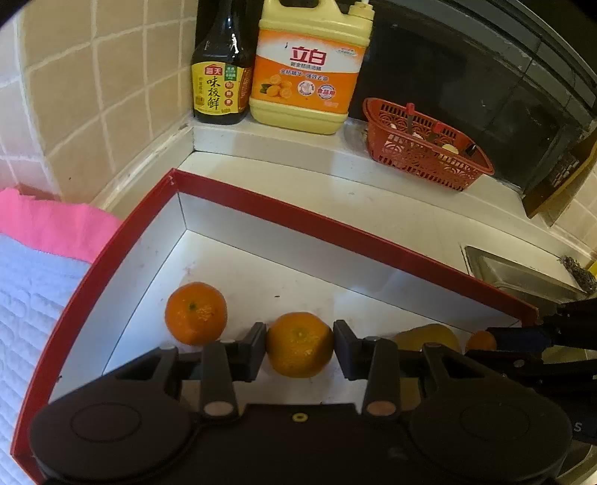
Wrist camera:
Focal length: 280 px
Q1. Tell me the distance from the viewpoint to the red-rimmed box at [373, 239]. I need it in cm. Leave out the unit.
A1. 16.6

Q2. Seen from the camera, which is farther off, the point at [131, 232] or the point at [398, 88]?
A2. point at [398, 88]

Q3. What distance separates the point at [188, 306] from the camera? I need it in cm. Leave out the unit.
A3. 15.7

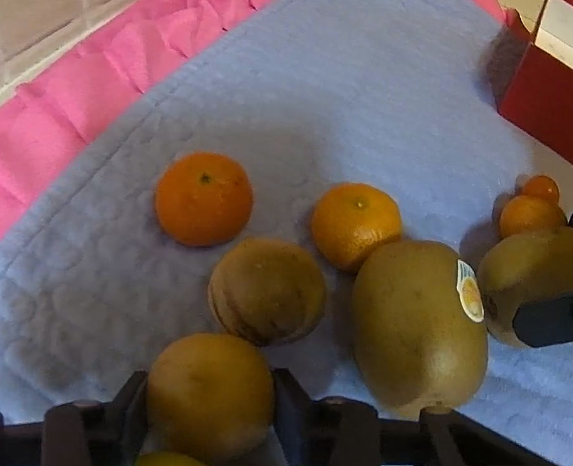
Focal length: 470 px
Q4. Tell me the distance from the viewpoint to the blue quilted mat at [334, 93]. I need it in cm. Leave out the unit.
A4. 28.9

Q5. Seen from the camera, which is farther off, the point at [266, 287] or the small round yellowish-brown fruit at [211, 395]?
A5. point at [266, 287]

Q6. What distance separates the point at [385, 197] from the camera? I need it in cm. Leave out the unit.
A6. 20.2

